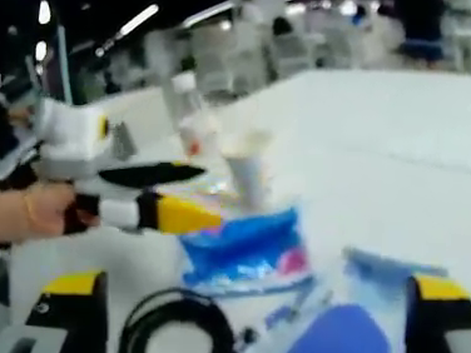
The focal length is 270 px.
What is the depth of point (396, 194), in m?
0.288
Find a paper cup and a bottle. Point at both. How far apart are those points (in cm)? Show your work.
Paper cup: pixel (247, 167), depth ≈ 30.7 cm
Bottle: pixel (197, 124), depth ≈ 35.2 cm
Offset across the image ≈ 8.8 cm
Depth offset = 35.2 - 30.7 = 4.5 cm
Straight-line distance = √(offset across the image² + depth offset²) = √(8.8² + 4.5²) = 9.9 cm
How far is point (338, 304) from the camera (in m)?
0.182
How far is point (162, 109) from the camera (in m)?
2.028
